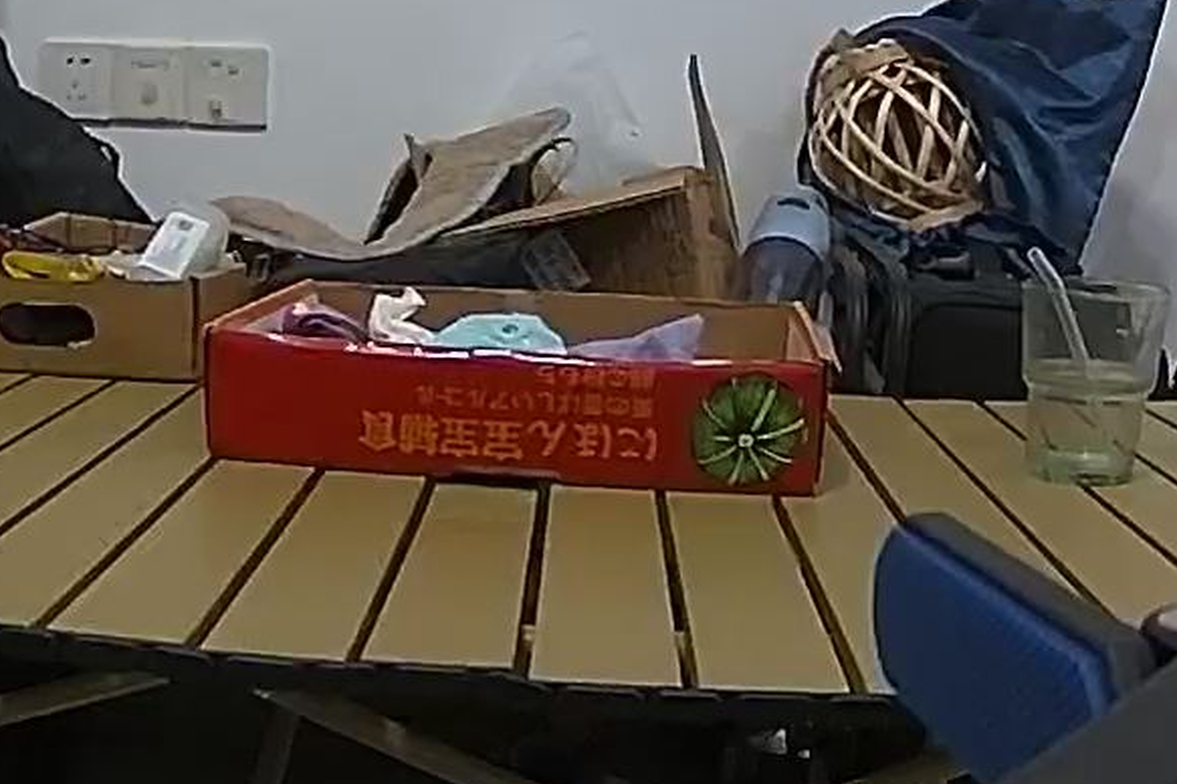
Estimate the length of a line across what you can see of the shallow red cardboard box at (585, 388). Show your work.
Actual size ≈ 32.9 cm
Edges: (203, 366), (828, 403)
Size in the image = √((828 - 203)² + (403 - 366)²) = 626 px
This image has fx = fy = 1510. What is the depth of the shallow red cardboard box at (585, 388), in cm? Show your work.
Depth = focal length · actual size / size in the image = 1510 · 32.9 / 626 = 79.4 cm
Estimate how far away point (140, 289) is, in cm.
101.2
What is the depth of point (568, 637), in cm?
54.5
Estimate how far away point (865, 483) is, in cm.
76.3
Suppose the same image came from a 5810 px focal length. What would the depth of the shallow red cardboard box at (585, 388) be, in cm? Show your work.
Depth = focal length · actual size / size in the image = 5810 · 32.9 / 626 = 305.3 cm
